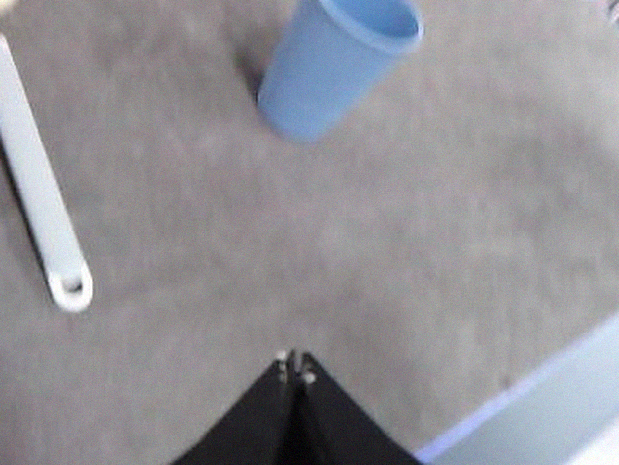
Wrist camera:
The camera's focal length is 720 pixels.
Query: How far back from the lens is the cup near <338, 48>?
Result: It's 44.6 centimeters away.
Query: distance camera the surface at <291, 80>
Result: I'd estimate 48.0 centimeters.
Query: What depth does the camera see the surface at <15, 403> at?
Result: It's 31.6 centimeters away.
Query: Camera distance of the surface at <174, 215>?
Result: Approximately 41.9 centimeters.
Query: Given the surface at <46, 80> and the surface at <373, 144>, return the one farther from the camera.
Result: The more distant is the surface at <373, 144>.
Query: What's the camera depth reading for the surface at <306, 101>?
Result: Around 48.5 centimeters.
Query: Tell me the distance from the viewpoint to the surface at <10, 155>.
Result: The camera is 37.2 centimeters from the surface at <10, 155>.
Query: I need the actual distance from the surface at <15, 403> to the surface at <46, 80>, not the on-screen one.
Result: They're about 20.8 centimeters apart.
